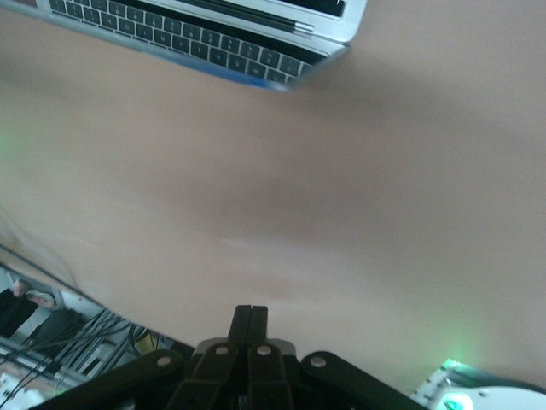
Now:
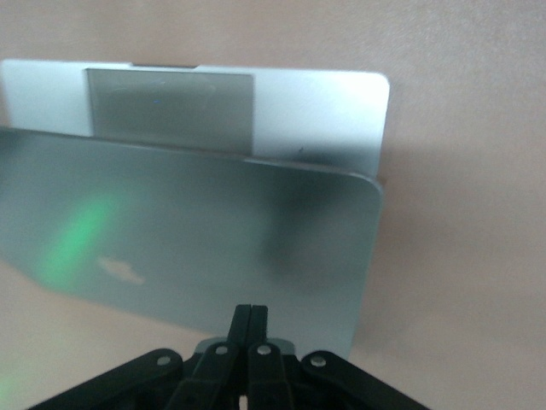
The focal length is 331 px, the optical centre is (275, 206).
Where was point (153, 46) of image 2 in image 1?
out of view
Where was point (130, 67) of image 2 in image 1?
out of view
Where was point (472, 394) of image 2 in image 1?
[459, 76]
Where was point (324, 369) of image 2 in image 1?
on the gripper
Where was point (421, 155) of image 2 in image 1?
out of view
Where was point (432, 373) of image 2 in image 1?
[429, 53]
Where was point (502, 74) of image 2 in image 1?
out of view
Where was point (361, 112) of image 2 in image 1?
out of view
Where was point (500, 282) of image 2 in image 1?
out of view
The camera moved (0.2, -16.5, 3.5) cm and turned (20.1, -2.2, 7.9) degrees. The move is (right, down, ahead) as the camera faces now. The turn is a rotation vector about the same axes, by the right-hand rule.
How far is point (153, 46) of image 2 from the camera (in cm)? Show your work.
Match in image 1: out of view, so can't triangulate
Depth ~ 23.1 cm
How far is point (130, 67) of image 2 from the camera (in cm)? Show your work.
Match in image 1: out of view, so can't triangulate
Depth ~ 23.7 cm
